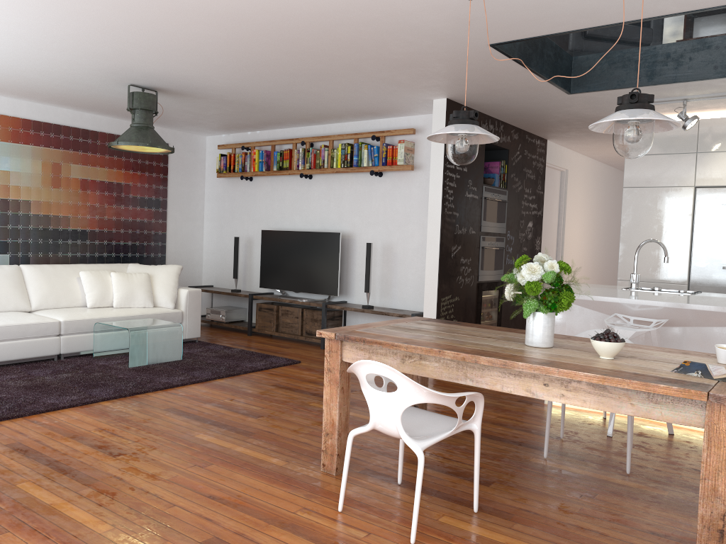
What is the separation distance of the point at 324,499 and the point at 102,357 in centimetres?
366

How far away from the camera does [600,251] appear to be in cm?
964

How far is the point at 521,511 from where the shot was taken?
113 inches

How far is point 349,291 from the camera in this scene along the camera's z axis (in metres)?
7.04

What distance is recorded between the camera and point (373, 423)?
8.83 feet

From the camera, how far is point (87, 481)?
2996mm

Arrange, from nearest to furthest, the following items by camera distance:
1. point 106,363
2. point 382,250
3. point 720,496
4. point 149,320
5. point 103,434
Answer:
point 720,496 < point 103,434 < point 106,363 < point 149,320 < point 382,250

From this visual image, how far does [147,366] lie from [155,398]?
1027 millimetres

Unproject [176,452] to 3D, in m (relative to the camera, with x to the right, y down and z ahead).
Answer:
(-1.02, 0.99, 3.43)

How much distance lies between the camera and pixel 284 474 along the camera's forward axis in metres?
3.19

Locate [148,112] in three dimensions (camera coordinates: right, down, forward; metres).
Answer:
(-1.93, -1.44, 5.67)

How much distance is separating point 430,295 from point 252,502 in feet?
10.7

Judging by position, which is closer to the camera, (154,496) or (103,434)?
(154,496)

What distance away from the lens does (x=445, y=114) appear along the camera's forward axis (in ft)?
18.6

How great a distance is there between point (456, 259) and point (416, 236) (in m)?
0.67

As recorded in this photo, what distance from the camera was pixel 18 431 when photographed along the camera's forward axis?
12.1 ft

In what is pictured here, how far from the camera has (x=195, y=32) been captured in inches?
161

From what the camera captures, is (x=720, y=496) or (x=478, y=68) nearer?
(x=720, y=496)

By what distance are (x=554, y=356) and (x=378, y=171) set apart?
4.21 meters

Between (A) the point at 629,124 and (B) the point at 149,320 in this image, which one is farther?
(B) the point at 149,320

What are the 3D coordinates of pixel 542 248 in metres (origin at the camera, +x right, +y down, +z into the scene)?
(2.28, -0.29, 7.99)

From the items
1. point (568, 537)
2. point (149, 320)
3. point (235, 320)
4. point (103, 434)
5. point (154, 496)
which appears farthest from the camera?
point (235, 320)

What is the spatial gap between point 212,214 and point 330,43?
4.65 metres
